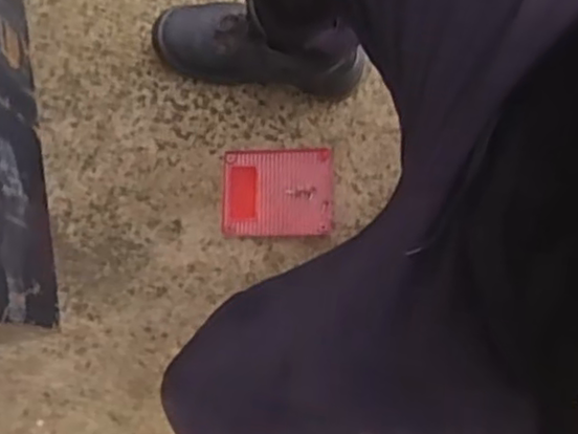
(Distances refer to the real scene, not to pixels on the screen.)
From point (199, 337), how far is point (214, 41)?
0.41 metres

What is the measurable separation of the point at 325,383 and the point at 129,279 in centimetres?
42.8

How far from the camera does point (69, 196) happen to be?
0.96 m

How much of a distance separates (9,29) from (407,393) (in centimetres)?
42.1

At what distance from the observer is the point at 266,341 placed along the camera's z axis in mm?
611

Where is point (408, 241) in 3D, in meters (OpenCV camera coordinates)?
(0.097, 0.020, 0.561)

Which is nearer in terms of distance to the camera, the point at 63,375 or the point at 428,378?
the point at 428,378

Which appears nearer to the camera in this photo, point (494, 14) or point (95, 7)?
point (494, 14)

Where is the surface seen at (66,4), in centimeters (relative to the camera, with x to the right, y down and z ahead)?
(-33.6, -32.0, 102.5)

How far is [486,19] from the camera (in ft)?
1.68

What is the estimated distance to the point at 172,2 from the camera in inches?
39.61

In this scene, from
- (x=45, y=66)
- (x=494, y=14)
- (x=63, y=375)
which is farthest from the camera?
(x=45, y=66)

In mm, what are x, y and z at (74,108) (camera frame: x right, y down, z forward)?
(-309, -156, 983)

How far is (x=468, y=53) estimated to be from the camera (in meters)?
0.53

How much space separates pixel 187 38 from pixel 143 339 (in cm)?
40.4

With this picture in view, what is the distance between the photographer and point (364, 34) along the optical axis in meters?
0.54

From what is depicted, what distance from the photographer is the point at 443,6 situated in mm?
513

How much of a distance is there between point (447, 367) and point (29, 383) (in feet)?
1.96

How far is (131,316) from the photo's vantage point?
91.4 centimetres

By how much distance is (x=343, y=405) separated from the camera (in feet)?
1.87

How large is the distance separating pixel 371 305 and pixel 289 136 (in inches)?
16.57

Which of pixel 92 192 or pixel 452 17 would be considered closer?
pixel 452 17

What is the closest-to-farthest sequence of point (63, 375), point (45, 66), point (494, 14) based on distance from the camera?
1. point (494, 14)
2. point (63, 375)
3. point (45, 66)
